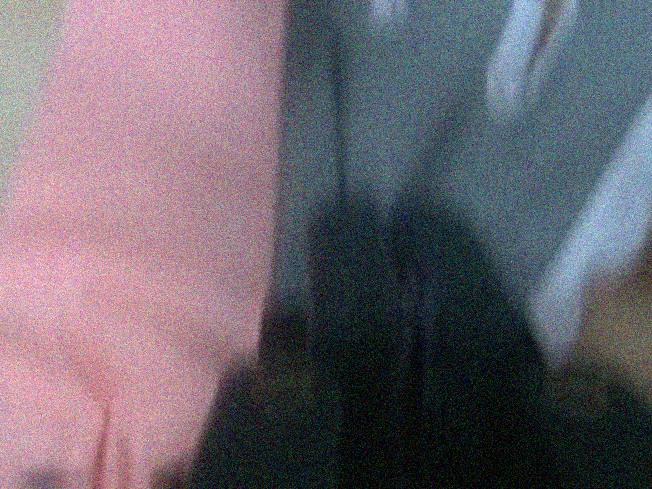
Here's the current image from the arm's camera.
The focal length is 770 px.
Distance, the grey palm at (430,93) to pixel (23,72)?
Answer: 9.0 cm.
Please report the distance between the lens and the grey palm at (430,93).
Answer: 13.4 cm.
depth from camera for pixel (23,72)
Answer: 16.5 cm.
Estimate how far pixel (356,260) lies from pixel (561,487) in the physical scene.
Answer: 3.8 cm.
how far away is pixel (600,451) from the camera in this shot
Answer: 6.3 cm.
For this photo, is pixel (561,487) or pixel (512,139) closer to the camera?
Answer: Pixel (561,487).
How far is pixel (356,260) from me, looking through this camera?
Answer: 9.1 cm.
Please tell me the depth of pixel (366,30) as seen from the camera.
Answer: 14.6 cm.
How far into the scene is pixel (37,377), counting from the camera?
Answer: 12.4 cm.
